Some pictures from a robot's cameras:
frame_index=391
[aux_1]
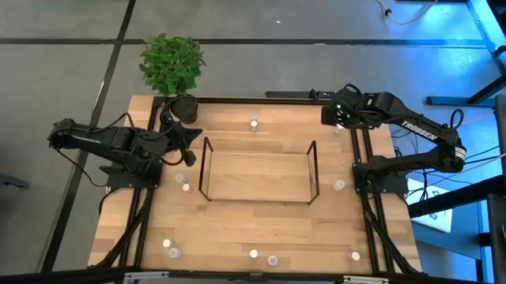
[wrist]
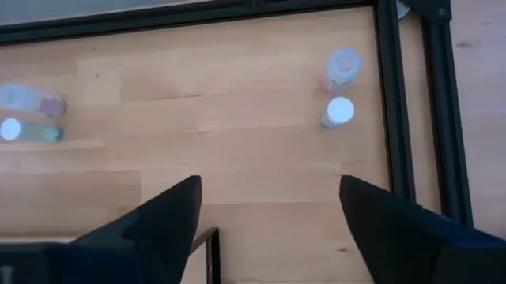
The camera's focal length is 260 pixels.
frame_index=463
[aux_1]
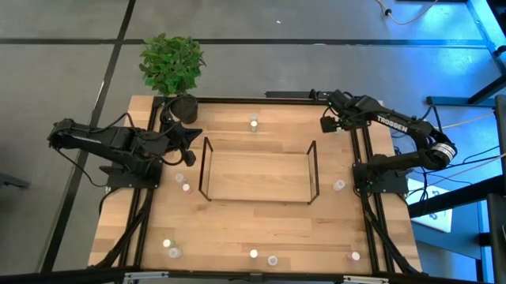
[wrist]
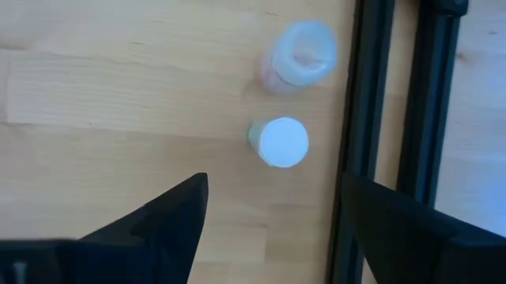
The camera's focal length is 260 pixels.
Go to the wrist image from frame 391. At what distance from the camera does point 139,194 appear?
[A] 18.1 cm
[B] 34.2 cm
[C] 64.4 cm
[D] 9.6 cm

B

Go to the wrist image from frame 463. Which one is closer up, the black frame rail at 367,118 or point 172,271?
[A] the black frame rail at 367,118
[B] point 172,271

B

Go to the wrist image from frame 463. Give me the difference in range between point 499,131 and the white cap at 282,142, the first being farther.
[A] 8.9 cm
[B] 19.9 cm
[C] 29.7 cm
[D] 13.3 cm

A

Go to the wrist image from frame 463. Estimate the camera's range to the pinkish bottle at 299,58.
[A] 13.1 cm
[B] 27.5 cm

A

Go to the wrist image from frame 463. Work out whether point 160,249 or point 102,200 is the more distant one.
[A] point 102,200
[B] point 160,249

A

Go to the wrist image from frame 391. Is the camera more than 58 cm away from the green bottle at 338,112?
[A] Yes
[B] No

B

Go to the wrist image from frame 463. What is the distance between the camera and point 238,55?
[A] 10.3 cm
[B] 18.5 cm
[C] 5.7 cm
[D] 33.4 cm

B

